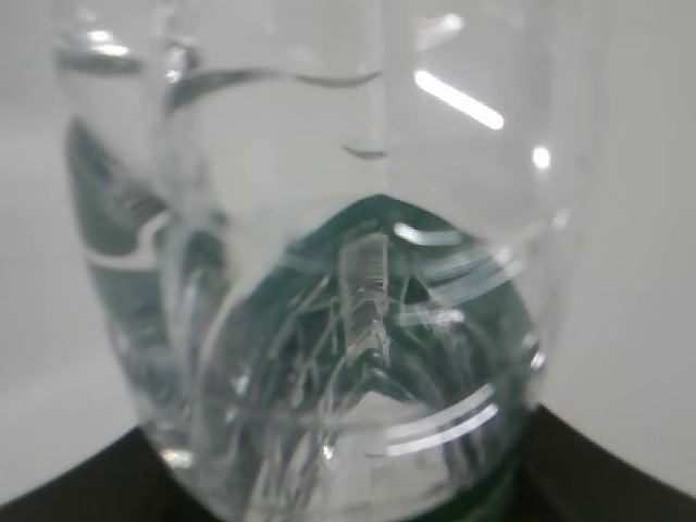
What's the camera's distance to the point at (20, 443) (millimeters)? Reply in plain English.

Looking through the camera, the point at (20, 443) is about 230 millimeters away.

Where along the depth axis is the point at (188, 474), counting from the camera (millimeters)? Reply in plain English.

The point at (188, 474) appears at a camera distance of 73 millimeters.

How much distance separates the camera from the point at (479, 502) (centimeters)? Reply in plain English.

In this image, the depth of the point at (479, 502) is roughly 8.8 centimeters.

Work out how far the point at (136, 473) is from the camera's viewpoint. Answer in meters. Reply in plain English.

Measured from the camera, the point at (136, 473) is 0.069 meters away.

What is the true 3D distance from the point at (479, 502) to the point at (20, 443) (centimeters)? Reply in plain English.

Measured in 3D, the distance from the point at (479, 502) to the point at (20, 443) is 22.1 centimeters.

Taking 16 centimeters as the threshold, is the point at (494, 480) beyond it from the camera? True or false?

false

